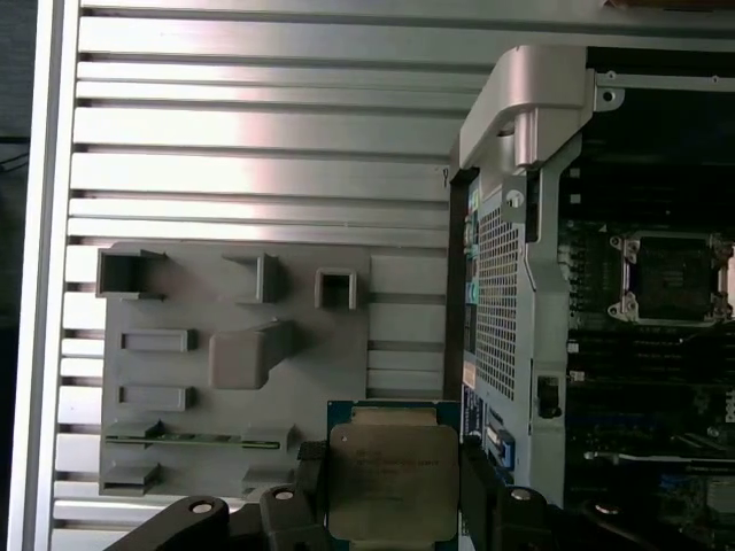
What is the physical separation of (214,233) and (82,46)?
0.666ft

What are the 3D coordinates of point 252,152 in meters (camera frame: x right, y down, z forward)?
(-0.097, -0.110, 0.389)

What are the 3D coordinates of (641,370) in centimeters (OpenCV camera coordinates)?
(21.9, 7.1, 35.8)

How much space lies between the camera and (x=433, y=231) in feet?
1.267

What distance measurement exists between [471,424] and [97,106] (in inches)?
16.38

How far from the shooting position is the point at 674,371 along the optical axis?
1.176 feet

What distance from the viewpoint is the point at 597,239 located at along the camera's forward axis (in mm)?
362

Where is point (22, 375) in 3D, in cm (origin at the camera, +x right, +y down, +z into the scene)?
(-29.1, 8.1, 38.2)

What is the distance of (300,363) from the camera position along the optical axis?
376mm

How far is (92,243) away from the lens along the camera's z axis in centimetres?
38.9

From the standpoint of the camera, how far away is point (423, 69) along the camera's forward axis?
0.391m

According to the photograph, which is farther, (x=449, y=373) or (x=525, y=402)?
(x=449, y=373)

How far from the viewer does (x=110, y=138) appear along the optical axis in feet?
1.278

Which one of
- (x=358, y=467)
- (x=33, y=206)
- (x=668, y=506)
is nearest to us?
(x=358, y=467)

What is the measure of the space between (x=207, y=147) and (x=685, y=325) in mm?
419

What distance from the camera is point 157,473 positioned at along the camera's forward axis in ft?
1.216

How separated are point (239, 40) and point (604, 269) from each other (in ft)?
1.186

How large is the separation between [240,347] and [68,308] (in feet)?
0.785

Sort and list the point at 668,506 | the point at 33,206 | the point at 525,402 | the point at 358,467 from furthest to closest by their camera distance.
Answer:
the point at 33,206 > the point at 668,506 > the point at 525,402 > the point at 358,467

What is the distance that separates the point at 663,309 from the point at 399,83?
0.937 feet

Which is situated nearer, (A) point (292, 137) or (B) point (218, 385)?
(B) point (218, 385)

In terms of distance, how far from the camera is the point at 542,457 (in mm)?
210

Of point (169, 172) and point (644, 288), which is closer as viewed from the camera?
point (644, 288)
